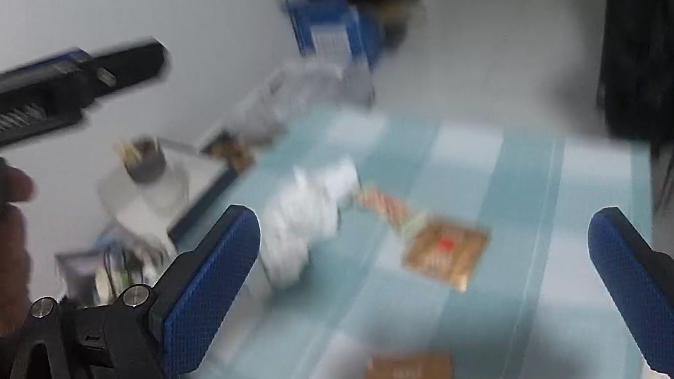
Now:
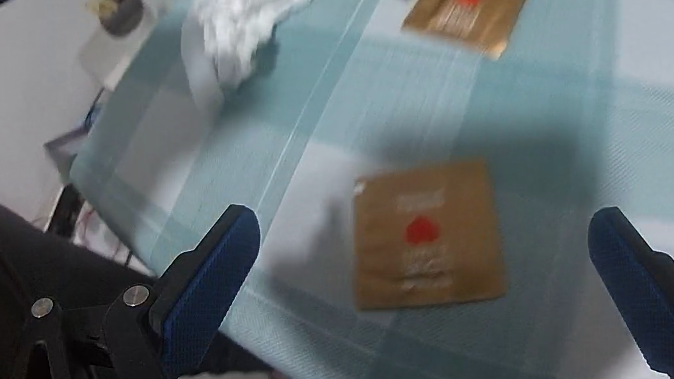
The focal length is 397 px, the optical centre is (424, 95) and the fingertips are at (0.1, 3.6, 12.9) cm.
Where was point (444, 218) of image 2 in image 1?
out of view
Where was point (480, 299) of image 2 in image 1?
out of view
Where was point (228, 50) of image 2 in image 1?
[276, 259]
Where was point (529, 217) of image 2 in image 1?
out of view
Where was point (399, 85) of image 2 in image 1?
[397, 304]
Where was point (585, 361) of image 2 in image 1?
out of view
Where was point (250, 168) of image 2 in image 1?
[293, 343]
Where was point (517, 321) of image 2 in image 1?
out of view
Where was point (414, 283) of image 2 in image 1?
out of view
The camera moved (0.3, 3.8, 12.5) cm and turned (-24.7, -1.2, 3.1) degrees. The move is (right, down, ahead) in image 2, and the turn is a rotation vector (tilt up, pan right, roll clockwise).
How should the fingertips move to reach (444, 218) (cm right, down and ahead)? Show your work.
Match in image 1: out of view, so can't triangulate
Depth by eye ≈ 16.4 cm
Right of the camera ≈ 0.9 cm
Down from the camera ≈ 5.3 cm
Offset = (right, down, depth) - fingertips = (0.9, 5.3, 16.4) - (0.1, 3.6, 12.9) = (0.8, 1.7, 3.5) cm
Would closing now pinch that exact spot? no
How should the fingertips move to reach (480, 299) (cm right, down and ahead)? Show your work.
Match in image 1: out of view, so can't triangulate
Depth by eye ≈ 14.4 cm
Right of the camera ≈ 2.3 cm
Down from the camera ≈ 8.3 cm
Offset = (right, down, depth) - fingertips = (2.3, 8.3, 14.4) - (0.1, 3.6, 12.9) = (2.2, 4.7, 1.5) cm
Would closing now pinch that exact spot? no
